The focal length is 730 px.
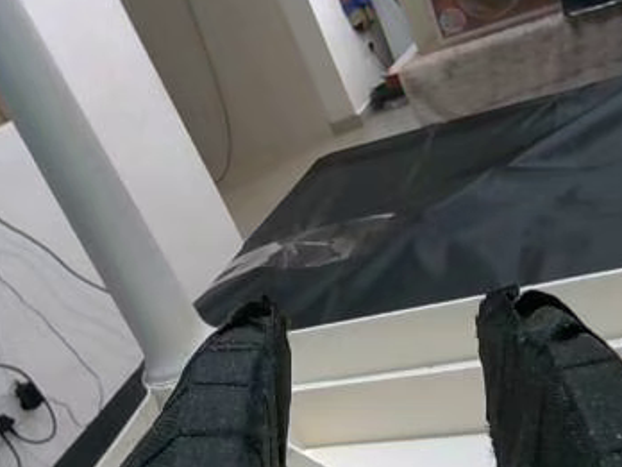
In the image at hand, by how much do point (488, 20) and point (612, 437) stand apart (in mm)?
1054

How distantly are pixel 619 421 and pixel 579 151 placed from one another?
49.6cm

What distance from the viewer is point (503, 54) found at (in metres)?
1.006

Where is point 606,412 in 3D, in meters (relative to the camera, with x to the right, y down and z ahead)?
(0.029, 0.018, 0.071)

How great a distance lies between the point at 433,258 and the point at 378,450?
0.615 ft

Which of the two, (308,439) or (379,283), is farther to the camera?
(379,283)

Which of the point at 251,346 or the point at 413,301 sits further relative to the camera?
the point at 413,301

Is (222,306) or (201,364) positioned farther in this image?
(222,306)

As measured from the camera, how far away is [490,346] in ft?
0.329

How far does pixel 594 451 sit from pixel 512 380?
23 mm

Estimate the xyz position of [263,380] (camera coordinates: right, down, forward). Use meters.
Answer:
(-0.005, 0.016, 0.081)

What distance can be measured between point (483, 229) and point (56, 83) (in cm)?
28.3

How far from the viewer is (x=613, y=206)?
0.438m

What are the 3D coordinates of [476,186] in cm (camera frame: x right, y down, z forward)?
(12.8, -3.5, 55.8)

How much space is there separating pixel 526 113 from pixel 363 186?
0.543ft

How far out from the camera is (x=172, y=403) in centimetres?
7.8

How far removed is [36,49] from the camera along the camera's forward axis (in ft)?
1.191

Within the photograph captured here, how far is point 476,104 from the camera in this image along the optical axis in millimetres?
1052

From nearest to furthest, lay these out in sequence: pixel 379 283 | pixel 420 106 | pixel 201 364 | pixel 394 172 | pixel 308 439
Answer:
pixel 201 364 < pixel 308 439 < pixel 379 283 < pixel 394 172 < pixel 420 106

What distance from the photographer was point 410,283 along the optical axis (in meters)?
0.462

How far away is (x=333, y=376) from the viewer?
1.125ft

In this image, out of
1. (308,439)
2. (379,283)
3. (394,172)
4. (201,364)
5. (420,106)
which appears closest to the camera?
(201,364)

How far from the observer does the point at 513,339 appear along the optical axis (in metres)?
0.089
